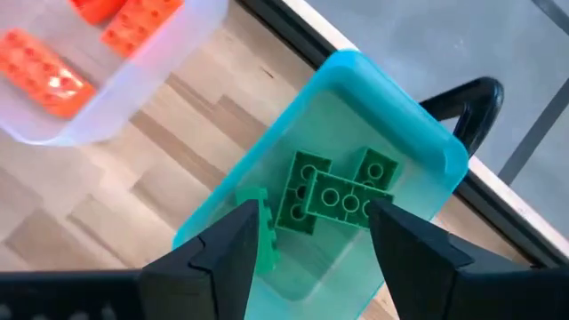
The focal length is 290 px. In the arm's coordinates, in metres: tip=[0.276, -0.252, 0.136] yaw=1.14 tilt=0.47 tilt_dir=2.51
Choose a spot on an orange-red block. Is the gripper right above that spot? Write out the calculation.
Orange-red block: pixel (32, 67)
Spot straight below the gripper: (288, 199)
Offset right in the picture ≈ -0.191 m
Offset up in the picture ≈ 0.098 m
Picture right, in the arm's axes = (cos(yaw), sin(yaw)) = (cos(1.14), sin(1.14)) = (0.418, 0.909)
Picture up, in the arm's axes = (-sin(yaw), cos(yaw)) = (-0.909, 0.418)
Move = offset right × picture right + offset up × picture up = -0.191 × (0.418, 0.909) + 0.098 × (-0.909, 0.418) = (-0.169, -0.133) m
New position = tip + move = (0.276, -0.252) + (-0.169, -0.133) = (0.107, -0.385) m
Length of the move = √((-0.169)² + (-0.133)²) = 0.215 m
Lined up (within 0.02 m)? 0.215 ≥ 0.02, so no
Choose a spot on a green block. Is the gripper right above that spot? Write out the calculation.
Green block: pixel (339, 198)
Spot straight below the gripper: (288, 199)
Offset right in the picture ≈ 0.036 m
Offset up in the picture ≈ 0.001 m
Picture right, in the arm's axes = (cos(yaw), sin(yaw)) = (cos(1.14), sin(1.14)) = (0.418, 0.909)
Picture up, in the arm's axes = (-sin(yaw), cos(yaw)) = (-0.909, 0.418)
Move = offset right × picture right + offset up × picture up = 0.036 × (0.418, 0.909) + 0.001 × (-0.909, 0.418) = (0.014, 0.033) m
New position = tip + move = (0.276, -0.252) + (0.014, 0.033) = (0.290, -0.219) m
Length of the move = √(0.014² + 0.033²) = 0.036 m
Lined up (within 0.02 m)? 0.036 ≥ 0.02, so no
